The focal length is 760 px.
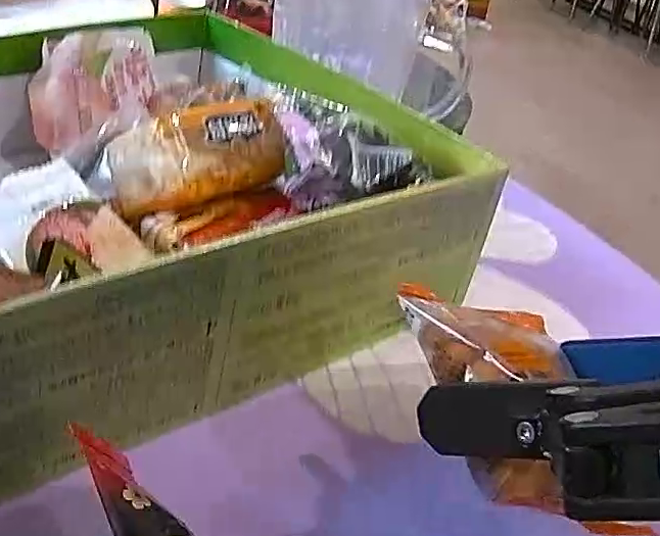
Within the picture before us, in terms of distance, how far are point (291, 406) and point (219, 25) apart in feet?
0.786

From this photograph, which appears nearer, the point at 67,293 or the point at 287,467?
the point at 67,293

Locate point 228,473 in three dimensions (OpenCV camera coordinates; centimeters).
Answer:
(-3.1, 6.3, 22.9)

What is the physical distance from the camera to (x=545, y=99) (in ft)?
8.794

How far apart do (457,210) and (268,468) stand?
123mm

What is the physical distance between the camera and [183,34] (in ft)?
1.338

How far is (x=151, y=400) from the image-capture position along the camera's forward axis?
0.224 meters

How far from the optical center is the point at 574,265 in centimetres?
39.7

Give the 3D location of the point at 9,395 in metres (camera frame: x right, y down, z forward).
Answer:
(-0.082, 0.032, 0.183)

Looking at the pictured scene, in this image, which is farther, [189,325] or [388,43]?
[388,43]

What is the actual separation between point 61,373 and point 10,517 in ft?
0.155

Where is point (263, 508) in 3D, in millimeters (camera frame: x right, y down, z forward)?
(-19, 71, 219)

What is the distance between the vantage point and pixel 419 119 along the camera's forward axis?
1.079ft

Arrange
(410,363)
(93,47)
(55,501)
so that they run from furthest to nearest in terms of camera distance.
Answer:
(93,47) > (410,363) > (55,501)

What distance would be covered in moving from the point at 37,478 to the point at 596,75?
3443mm

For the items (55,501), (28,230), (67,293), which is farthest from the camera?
(28,230)

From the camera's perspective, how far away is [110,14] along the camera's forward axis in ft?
3.094

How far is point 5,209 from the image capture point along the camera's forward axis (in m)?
0.265

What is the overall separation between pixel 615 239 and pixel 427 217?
68.36 inches

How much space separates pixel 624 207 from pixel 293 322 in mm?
2000

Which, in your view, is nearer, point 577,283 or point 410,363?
point 410,363

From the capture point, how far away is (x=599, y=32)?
4145mm

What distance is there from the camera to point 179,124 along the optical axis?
292mm
